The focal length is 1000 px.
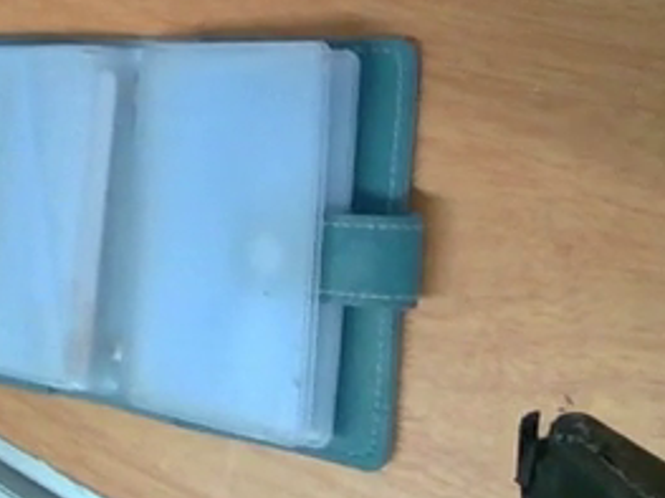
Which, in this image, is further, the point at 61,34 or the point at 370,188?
the point at 61,34

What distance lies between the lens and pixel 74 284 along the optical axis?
0.272 m

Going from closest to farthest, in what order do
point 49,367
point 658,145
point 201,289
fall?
point 658,145 → point 201,289 → point 49,367

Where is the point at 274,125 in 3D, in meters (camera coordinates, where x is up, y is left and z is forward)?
(0.030, 0.014, 0.241)

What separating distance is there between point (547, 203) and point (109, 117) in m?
0.115

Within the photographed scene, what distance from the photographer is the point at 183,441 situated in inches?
10.78

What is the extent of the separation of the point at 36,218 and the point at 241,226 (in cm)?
6.9

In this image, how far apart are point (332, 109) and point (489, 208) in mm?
42

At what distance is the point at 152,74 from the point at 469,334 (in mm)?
103

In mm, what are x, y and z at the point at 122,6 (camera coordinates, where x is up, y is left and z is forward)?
(69, 60, 276)

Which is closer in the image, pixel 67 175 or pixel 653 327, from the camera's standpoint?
pixel 653 327

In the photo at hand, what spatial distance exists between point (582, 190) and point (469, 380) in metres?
0.051

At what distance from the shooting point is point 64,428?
289 mm

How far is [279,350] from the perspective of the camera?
242 mm

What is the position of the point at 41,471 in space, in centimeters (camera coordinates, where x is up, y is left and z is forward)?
(-6.6, 8.6, 29.4)

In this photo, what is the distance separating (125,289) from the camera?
267 mm

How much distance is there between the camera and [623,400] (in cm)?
23.2

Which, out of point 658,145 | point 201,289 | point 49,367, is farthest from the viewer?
point 49,367

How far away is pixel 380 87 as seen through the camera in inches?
9.58

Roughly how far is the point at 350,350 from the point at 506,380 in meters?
0.035

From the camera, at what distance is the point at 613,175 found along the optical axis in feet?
0.755

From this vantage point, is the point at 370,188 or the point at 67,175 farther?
the point at 67,175

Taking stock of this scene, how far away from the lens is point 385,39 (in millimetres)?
244
